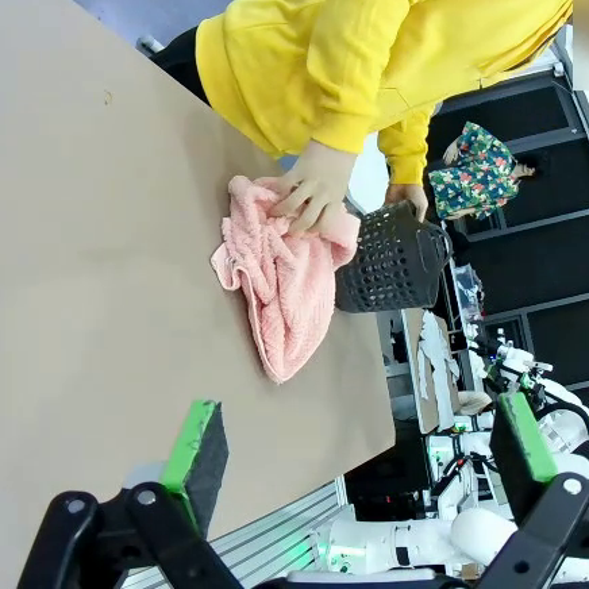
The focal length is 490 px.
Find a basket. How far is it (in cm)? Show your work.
Pixel: (404, 251)
Edges: (392, 206), (392, 310)
Size in pixels = 310 - 206 = 104 px
Actual size ≈ 21.2 cm
Distance from the camera = focal length · actual size / size in pixels = 490 · 21.2 / 104 = 99.9 cm
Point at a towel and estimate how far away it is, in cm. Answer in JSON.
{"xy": [284, 272], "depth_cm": 69.9}
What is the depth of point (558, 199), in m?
4.224
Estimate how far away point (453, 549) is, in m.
0.935
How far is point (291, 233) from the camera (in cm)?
70.7
